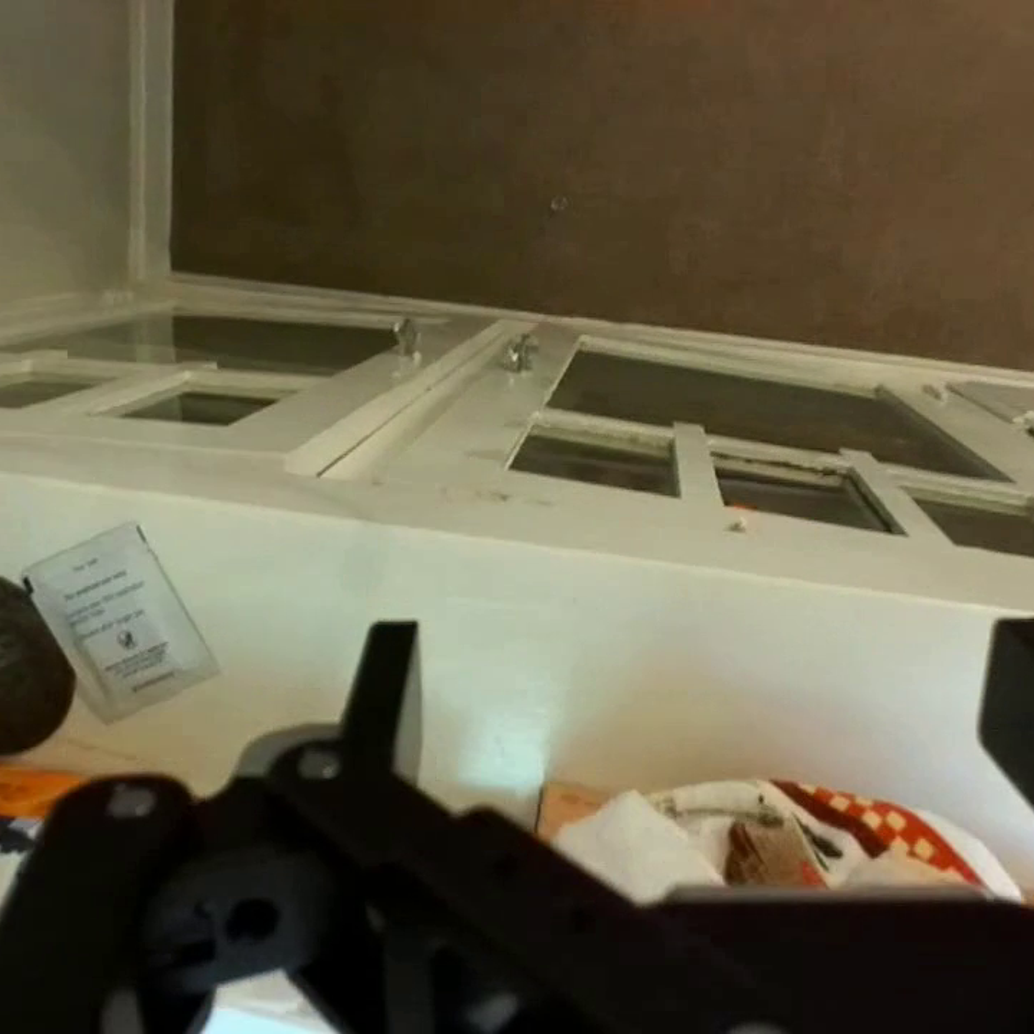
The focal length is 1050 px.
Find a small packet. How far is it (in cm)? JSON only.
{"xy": [105, 598], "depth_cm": 46.8}
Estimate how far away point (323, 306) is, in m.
1.401
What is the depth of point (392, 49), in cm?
139.0
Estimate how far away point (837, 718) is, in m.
0.436
